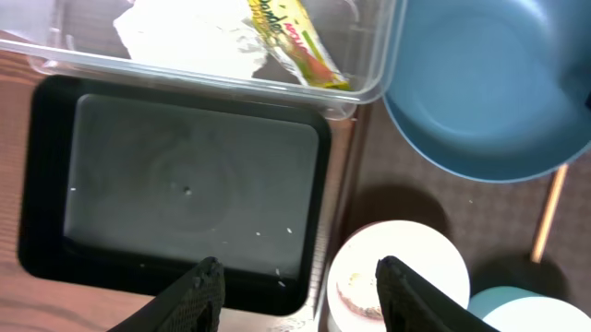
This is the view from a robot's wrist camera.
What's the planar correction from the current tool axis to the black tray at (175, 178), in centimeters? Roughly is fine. Left 12 cm, then down 7 cm.
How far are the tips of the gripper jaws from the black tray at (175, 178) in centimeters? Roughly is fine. 24 cm.
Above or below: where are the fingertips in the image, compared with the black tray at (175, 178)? Below.
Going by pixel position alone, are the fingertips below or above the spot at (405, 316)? Above.
